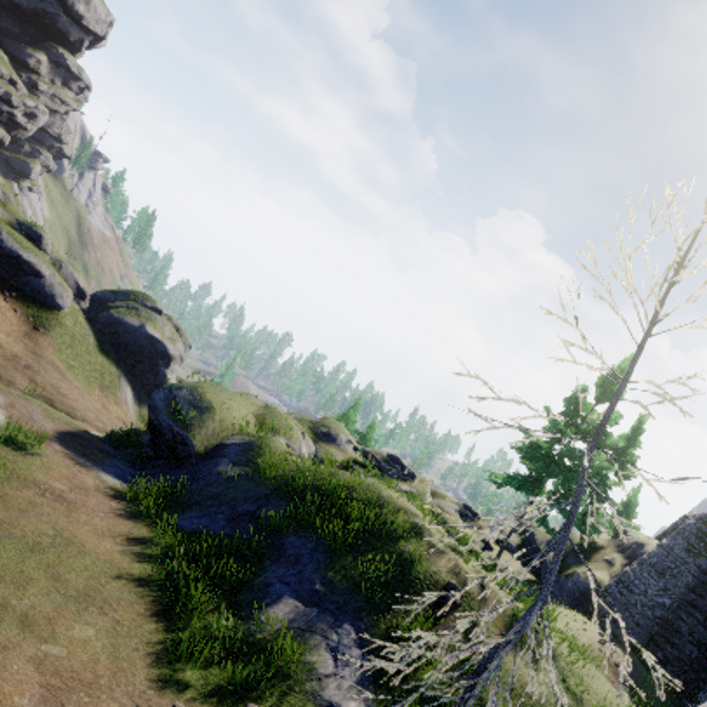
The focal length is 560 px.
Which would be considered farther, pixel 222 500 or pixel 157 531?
pixel 222 500

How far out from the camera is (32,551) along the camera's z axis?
33.7 ft

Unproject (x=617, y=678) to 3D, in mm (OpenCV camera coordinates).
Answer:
(9553, 11818, 17844)

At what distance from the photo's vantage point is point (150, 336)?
35147 millimetres

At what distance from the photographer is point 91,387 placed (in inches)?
1228

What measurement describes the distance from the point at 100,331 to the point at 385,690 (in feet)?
96.9

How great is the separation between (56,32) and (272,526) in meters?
74.7

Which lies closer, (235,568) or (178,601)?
(178,601)

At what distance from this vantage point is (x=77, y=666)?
25.3 ft

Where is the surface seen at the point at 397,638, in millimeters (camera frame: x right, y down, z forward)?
(867, 5559, 10216)

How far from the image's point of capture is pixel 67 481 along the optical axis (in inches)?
578

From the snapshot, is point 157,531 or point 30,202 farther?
point 30,202

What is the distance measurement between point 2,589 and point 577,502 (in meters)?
8.45

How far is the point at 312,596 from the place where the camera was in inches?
429

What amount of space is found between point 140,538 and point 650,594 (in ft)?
76.0

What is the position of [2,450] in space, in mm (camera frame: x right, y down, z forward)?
(-8279, 2461, 14523)

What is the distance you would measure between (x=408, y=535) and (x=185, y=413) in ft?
29.8

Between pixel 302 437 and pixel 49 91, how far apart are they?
219 feet

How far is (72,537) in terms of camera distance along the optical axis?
37.6ft

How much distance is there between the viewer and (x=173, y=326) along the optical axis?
3871 cm

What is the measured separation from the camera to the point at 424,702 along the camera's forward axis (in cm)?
917

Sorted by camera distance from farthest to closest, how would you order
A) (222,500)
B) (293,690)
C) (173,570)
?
(222,500), (173,570), (293,690)

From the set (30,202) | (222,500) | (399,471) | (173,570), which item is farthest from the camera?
(30,202)
